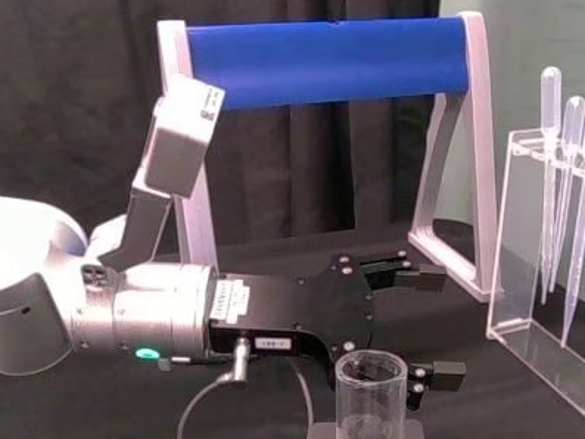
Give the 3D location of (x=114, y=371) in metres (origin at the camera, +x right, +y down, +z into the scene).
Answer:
(-0.151, 0.130, 0.499)

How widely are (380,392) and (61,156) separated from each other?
1.13 meters

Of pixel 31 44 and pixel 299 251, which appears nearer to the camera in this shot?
pixel 299 251

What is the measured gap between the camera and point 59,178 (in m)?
1.16

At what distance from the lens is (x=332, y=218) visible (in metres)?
1.06

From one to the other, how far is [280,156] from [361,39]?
1.849 feet

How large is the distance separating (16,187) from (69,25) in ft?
1.07

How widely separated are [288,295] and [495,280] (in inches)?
9.35

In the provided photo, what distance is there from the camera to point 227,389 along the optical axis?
46.8cm

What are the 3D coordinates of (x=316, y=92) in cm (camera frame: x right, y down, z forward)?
(2.1, -11.1, 50.9)

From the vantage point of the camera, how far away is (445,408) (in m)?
0.43

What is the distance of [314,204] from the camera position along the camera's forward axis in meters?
1.04

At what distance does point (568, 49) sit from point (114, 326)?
34.62 inches

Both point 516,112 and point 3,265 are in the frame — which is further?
point 516,112

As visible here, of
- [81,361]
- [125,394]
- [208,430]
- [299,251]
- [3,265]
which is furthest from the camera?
[299,251]

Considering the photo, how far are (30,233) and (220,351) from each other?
127 mm

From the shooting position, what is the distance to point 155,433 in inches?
16.73

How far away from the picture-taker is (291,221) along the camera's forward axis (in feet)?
3.62

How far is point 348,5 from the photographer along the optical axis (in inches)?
32.51

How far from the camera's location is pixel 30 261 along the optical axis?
32.4 cm

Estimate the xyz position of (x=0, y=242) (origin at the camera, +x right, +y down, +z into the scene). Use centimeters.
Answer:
(-16.2, 1.3, 33.2)

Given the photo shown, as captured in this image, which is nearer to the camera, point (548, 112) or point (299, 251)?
point (548, 112)

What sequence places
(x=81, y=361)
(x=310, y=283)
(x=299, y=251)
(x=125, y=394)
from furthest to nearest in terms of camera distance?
(x=299, y=251)
(x=81, y=361)
(x=125, y=394)
(x=310, y=283)
